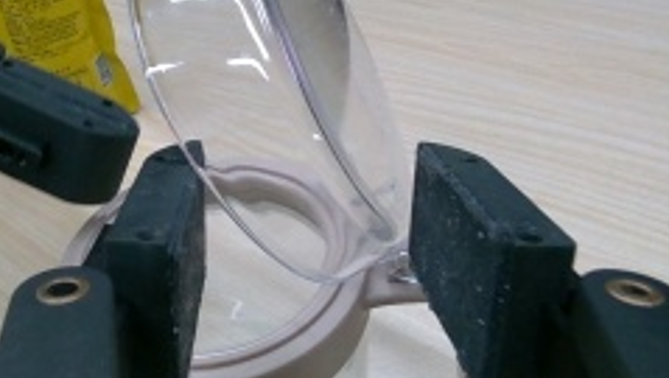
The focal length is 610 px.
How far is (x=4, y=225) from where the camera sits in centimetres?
30.2

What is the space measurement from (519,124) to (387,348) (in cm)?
17.3

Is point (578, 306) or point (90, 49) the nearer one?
point (578, 306)

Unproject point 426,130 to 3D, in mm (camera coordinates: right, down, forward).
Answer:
(51, -34, 357)

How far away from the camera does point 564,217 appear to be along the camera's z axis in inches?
11.71

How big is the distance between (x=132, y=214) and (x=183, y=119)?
2.1cm

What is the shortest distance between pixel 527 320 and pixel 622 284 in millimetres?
11

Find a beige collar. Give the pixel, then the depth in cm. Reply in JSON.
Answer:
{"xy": [281, 376], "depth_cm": 13.1}

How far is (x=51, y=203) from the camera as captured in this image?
0.315 meters

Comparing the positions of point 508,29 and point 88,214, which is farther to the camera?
point 508,29

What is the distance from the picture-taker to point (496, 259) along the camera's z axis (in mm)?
77

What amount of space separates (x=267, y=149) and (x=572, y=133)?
29.2 cm

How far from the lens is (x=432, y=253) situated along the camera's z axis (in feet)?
0.322

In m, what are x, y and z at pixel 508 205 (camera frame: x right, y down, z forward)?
(0.023, 0.002, 0.084)

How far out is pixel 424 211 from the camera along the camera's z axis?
0.102 m

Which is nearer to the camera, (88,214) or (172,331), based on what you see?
(172,331)

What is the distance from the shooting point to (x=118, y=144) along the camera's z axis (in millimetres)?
140

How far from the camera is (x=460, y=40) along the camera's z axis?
1.462 ft
